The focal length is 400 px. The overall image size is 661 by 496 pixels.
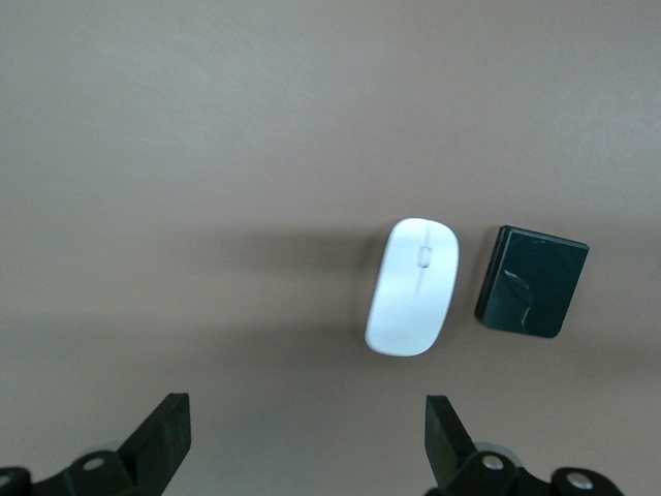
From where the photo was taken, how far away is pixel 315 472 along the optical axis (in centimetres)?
36.9

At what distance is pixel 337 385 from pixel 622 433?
295mm

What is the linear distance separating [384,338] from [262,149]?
178mm

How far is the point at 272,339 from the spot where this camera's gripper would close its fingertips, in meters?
0.175

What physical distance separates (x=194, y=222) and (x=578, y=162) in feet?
1.022

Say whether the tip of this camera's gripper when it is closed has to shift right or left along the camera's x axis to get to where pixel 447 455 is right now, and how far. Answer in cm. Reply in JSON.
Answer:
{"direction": "right", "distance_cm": 4.4}

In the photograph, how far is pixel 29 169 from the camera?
0.284 m

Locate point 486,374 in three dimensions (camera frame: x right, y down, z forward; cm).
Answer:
(14.0, 11.1, 36.4)

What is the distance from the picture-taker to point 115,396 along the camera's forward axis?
330mm

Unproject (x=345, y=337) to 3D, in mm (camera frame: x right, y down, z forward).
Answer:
(10, 72, 341)

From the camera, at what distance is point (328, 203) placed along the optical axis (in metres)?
0.312

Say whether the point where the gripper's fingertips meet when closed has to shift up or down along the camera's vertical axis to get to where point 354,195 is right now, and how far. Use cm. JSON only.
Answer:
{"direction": "up", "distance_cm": 10.6}

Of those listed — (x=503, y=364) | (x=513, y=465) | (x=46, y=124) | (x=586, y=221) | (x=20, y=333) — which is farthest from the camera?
(x=503, y=364)

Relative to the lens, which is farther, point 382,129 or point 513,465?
point 382,129

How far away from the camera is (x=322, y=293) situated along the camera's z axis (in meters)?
0.329

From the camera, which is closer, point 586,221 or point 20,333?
point 20,333

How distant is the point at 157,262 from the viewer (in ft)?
1.013

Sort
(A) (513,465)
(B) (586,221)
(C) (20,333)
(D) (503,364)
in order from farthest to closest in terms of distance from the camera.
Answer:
(D) (503,364)
(B) (586,221)
(C) (20,333)
(A) (513,465)

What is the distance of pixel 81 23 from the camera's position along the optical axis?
0.266m

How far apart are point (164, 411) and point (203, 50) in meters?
0.245

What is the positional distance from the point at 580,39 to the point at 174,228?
1.121 feet

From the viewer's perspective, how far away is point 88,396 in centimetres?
32.8

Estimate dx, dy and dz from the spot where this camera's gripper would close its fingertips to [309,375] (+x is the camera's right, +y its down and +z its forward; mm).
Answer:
(-11, 44, 181)

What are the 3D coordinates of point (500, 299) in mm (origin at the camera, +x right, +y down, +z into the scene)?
(139, 39, 334)

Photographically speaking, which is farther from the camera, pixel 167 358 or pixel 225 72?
pixel 167 358

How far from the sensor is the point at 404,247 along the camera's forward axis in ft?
1.022

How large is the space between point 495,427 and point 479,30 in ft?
1.129
